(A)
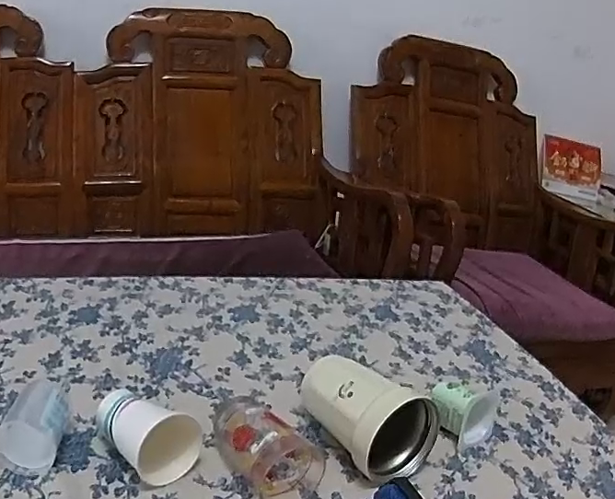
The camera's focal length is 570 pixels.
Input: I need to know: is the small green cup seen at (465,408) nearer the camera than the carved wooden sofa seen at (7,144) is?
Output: Yep
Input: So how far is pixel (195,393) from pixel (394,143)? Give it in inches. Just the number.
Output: 51.1
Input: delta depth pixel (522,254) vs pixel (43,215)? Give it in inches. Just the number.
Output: 14.5
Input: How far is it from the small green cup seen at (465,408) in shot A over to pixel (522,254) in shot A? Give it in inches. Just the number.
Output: 53.6
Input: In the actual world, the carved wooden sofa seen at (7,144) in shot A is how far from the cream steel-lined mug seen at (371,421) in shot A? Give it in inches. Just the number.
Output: 53.0
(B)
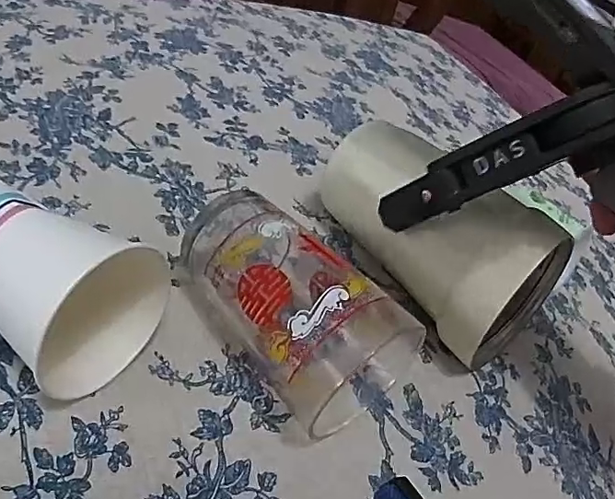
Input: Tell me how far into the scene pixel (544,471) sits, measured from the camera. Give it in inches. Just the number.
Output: 10.8
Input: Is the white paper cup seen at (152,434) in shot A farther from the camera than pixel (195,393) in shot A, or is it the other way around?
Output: pixel (195,393) in shot A
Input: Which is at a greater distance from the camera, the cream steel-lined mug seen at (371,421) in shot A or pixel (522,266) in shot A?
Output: pixel (522,266) in shot A
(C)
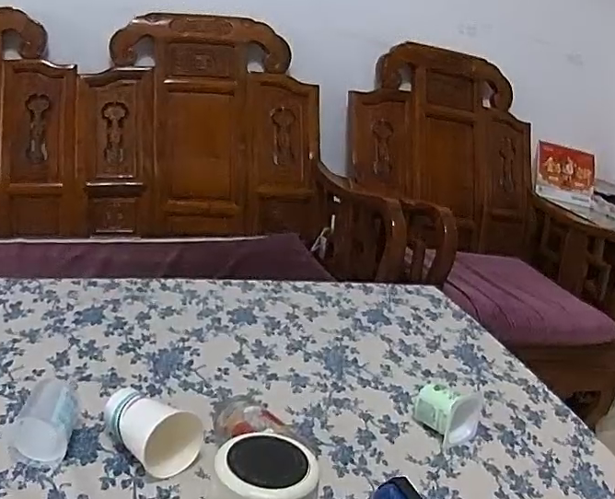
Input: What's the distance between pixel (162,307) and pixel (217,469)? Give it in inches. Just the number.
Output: 21.9
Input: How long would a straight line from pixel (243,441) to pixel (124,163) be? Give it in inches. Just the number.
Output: 52.1
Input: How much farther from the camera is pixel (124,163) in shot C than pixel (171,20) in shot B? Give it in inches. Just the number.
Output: 38.9
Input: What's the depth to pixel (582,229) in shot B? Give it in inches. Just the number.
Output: 14.7
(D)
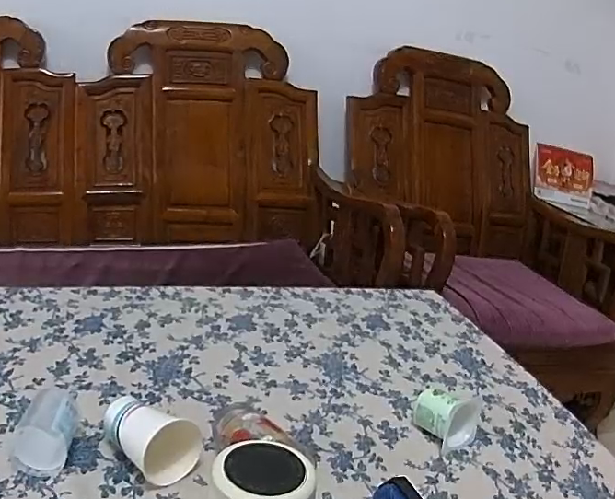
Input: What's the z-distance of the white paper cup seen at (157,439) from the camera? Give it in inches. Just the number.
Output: 18.8
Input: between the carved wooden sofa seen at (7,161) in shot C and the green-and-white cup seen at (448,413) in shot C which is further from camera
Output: carved wooden sofa
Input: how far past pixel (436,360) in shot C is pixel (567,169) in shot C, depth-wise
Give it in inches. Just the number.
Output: 44.3
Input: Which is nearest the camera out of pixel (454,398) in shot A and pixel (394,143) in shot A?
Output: pixel (454,398) in shot A
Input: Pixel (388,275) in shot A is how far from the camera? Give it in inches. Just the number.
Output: 46.0
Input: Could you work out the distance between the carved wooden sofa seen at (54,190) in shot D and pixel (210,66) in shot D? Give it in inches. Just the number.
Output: 23.0
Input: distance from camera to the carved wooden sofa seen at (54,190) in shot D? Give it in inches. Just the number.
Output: 58.2
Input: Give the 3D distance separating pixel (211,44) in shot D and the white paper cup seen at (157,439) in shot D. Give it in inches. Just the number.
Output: 53.2
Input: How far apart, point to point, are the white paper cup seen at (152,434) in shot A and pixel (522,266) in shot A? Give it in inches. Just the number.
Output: 56.7
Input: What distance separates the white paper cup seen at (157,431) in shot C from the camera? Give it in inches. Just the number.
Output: 18.7
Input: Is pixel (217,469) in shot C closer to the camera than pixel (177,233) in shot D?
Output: Yep
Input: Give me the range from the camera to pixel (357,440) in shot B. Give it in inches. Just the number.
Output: 9.8
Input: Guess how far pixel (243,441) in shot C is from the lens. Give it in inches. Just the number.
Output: 14.0
